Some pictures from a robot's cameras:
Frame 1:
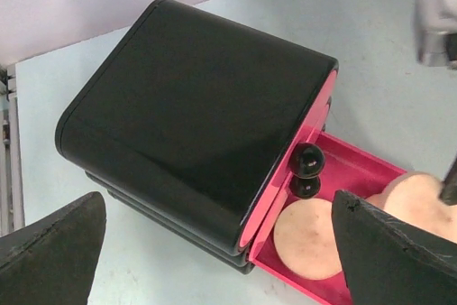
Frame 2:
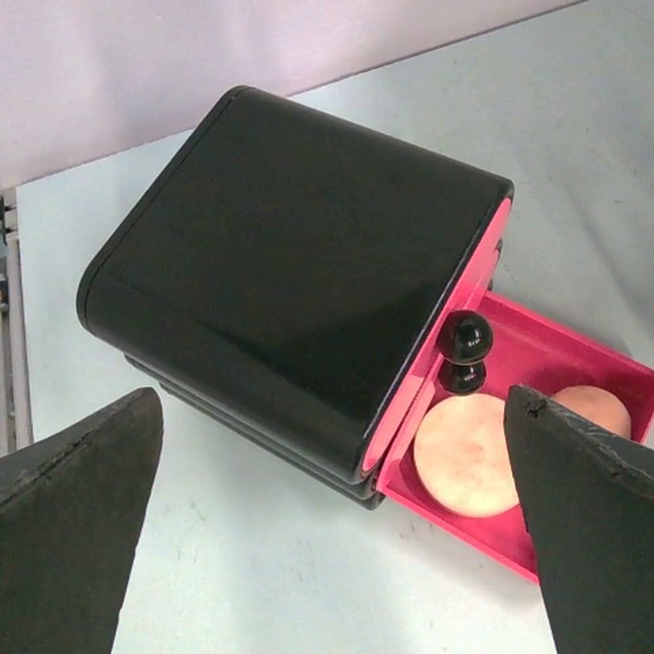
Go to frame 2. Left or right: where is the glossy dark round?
right
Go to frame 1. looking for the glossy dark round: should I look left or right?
right
